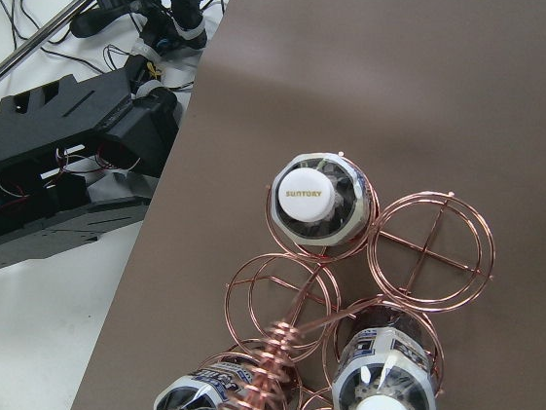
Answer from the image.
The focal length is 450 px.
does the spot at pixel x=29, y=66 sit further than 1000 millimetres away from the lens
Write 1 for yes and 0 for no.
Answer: 0
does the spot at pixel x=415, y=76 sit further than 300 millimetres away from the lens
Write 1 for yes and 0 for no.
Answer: 1
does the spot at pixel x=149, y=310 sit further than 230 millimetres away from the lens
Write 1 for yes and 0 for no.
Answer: 1
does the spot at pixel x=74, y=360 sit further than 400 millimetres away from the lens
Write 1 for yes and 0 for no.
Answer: 1
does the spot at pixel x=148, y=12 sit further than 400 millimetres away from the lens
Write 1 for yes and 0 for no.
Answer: 1
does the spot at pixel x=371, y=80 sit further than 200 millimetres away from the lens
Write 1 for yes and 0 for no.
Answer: 1
